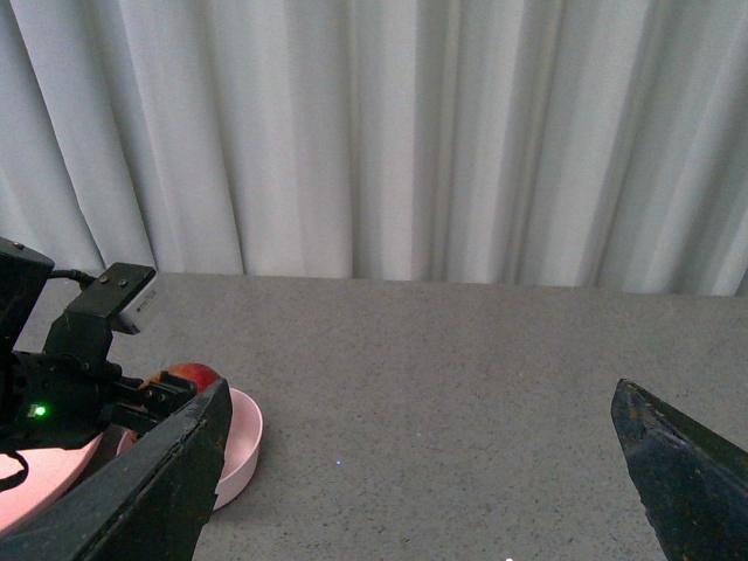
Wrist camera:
The lateral and vertical move bringing the gripper in line with the bowl @ (246, 433) is 5.1 inches left and 10.4 inches down.
Projected onto the approach axis, the distance from the fingertips to the bowl @ (246, 433) comes to 9.0 inches.
